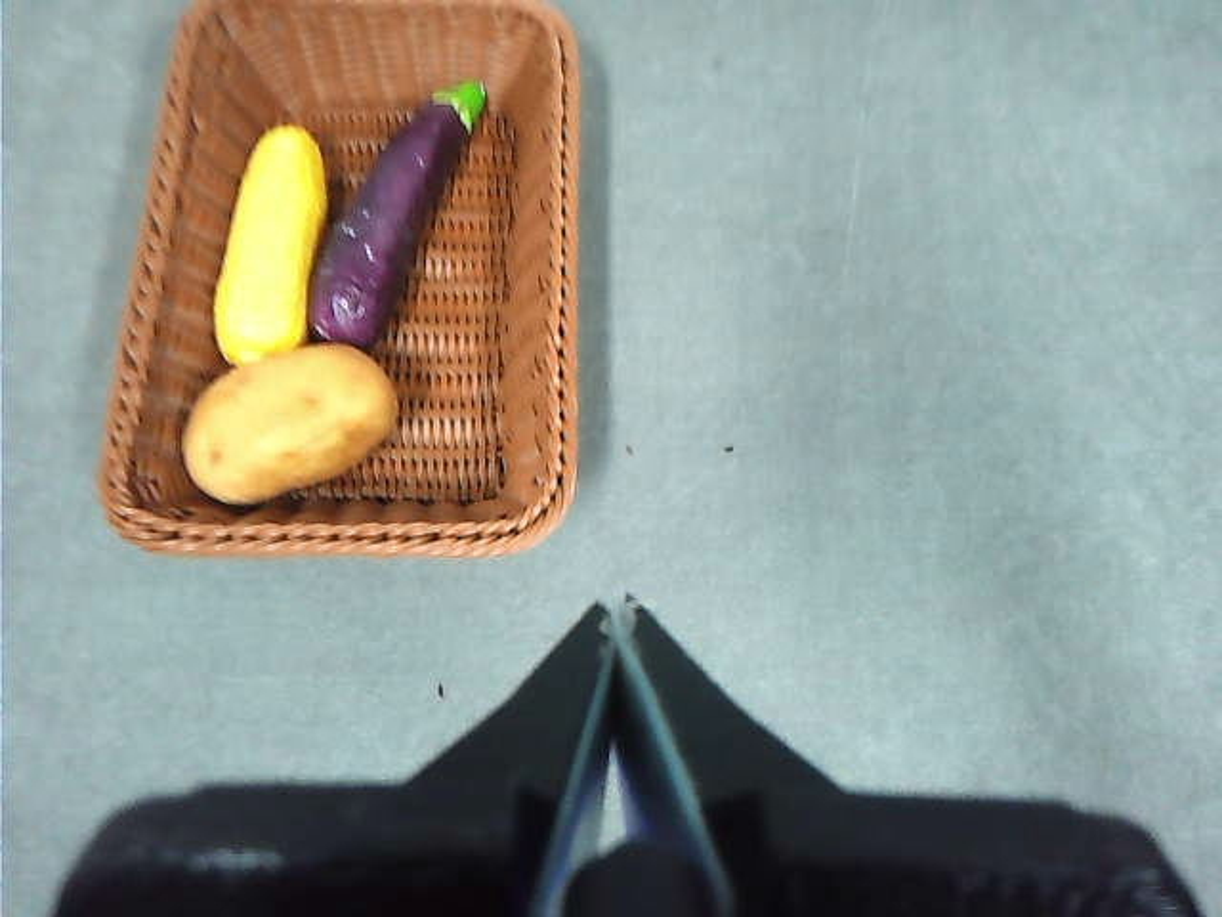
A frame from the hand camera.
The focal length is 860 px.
closest between the basket at [472, 478] and the potato at [287, 421]: the potato
the potato at [287, 421] measured width: 57 mm
the purple eggplant at [367, 256] depth value: 405 mm
